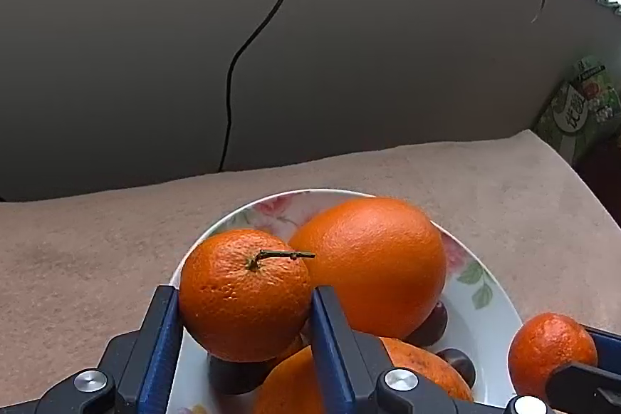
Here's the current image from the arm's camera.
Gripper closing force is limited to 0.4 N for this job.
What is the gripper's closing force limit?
0.4 N
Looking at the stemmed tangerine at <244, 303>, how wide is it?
3.3 cm.
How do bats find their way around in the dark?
Many bats use echolocation, making high-pitched calls and listening for the echoes.
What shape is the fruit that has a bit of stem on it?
It is round, slightly flattened like a squashed ball.
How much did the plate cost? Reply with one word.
Unknown
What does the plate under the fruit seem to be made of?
It looks like it is made of glazed ceramic or porcelain.
